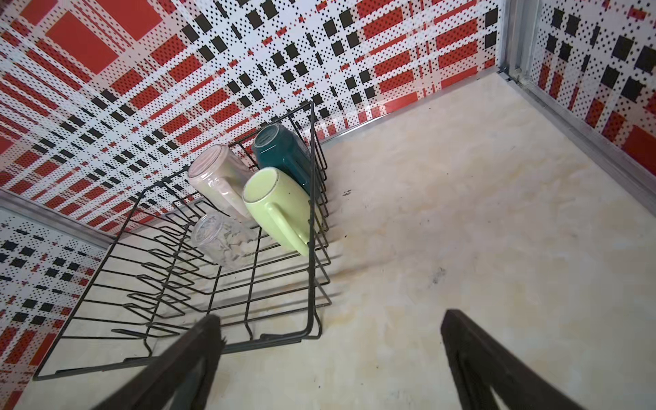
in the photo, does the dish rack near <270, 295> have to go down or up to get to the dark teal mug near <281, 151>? up
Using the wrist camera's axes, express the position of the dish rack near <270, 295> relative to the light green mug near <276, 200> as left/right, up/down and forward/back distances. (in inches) left: 1.0 inches, then down: 5.3 inches, then forward: 2.5 inches
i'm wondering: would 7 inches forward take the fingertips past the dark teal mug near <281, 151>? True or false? false
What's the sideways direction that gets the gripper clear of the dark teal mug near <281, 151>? right
